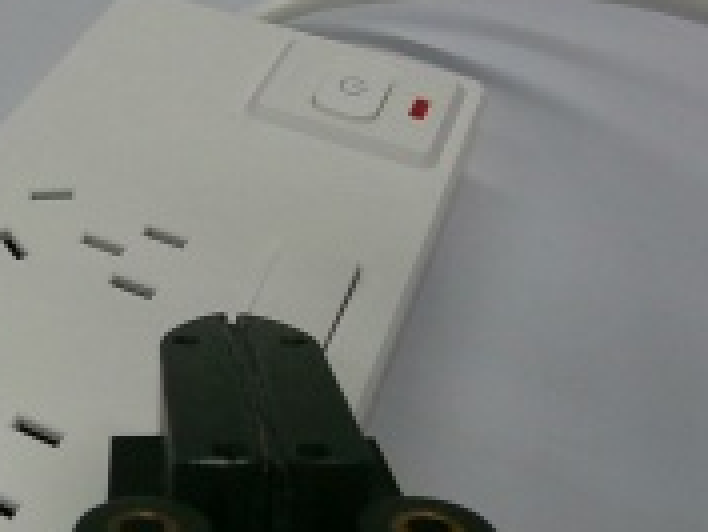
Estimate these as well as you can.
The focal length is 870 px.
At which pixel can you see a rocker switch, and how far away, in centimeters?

(366,106), 17.8 cm

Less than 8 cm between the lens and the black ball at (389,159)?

I can't see the black ball here.

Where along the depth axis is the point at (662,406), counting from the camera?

17.6 cm, roughly.

